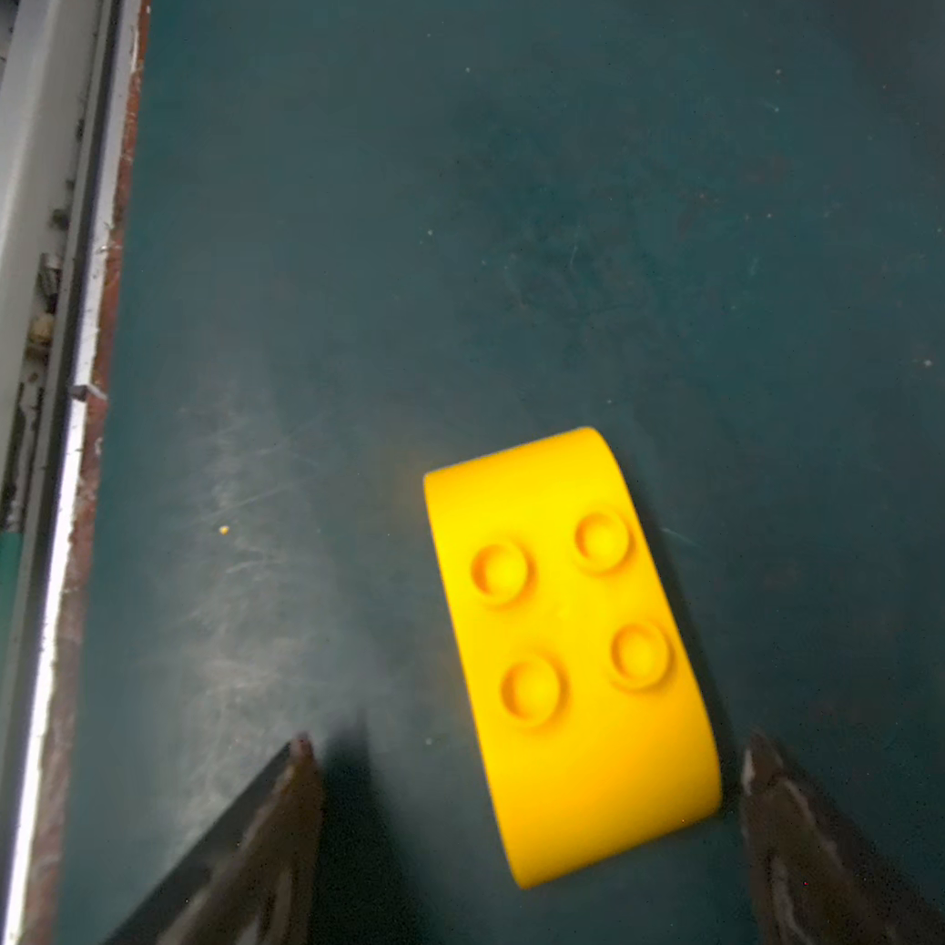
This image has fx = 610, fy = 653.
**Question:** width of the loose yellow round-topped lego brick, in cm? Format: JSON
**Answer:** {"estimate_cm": 3.2}

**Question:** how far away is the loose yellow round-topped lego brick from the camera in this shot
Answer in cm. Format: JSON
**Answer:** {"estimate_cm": 9.1}

